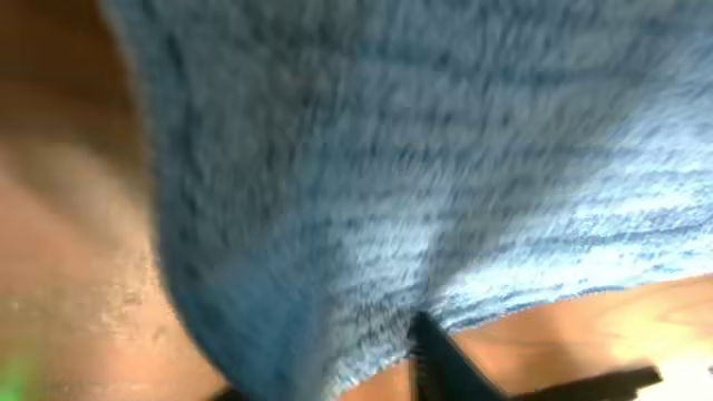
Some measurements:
### Roughly how far is the point at (238, 156) from the point at (491, 185) in the actual scene?
Close to 4.7 cm.

### Estimate the distance from the camera to the point at (549, 51).
5.3 cm, roughly.

### Compute the depth of the point at (315, 217) in camera coordinates.
Approximately 6.1 cm.

### Where along the depth axis is the point at (45, 247), counting from the camera?
5.5 cm or so.

### What distance separates the point at (584, 150) from the point at (315, 217)?
Just about 5.5 cm.

